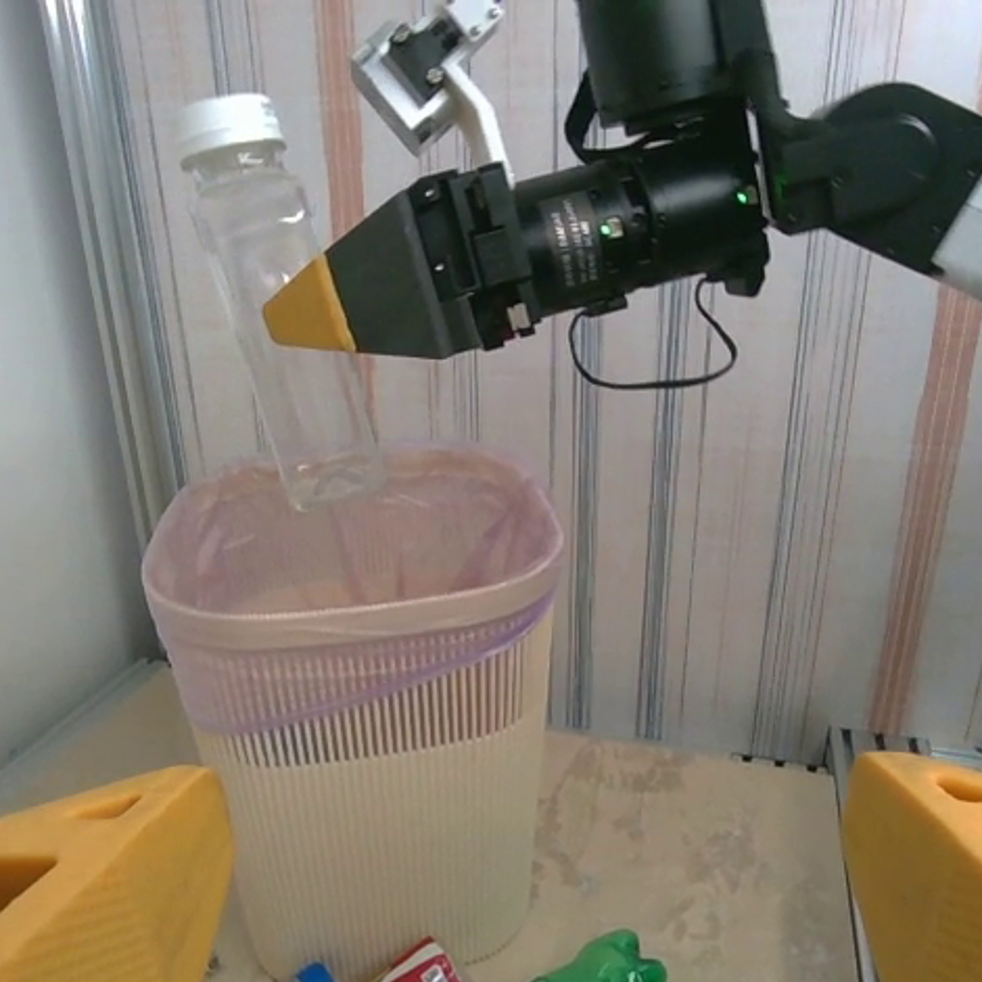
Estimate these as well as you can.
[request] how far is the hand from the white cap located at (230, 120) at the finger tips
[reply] Distance from the claw tips to the white cap located at (230, 120) is estimated at 11.3 inches.
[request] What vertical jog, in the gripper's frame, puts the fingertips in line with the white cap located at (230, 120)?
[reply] The gripper's vertical error to the white cap located at (230, 120), expressed in its own frame, is 2.6 inches up.
